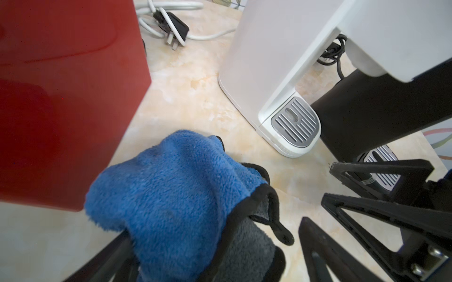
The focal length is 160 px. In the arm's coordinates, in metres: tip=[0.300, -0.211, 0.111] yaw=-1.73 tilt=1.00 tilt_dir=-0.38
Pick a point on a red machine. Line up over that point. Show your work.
Red machine: at (76, 79)
Where the gripper would land: (195, 227)
Gap right in the image: about -0.105 m
Gap up in the image: about 0.084 m
Image right, in the arm's axes = (cos(yaw), sin(yaw)) = (cos(-1.73), sin(-1.73)) = (-0.159, -0.987)
Image up, in the arm's axes = (-sin(yaw), cos(yaw)) = (0.987, -0.159)
Move = gap right * image right + gap up * image up = -0.105 * (-0.159, -0.987) + 0.084 * (0.987, -0.159) = (0.100, 0.090) m
Target = tip + move = (0.300, -0.211) + (0.100, 0.090) = (0.400, -0.121) m
Distance to move = sqrt(0.100^2 + 0.090^2) = 0.135 m
Lined up before moving (within 0.02 m)? 0.135 >= 0.02, so no
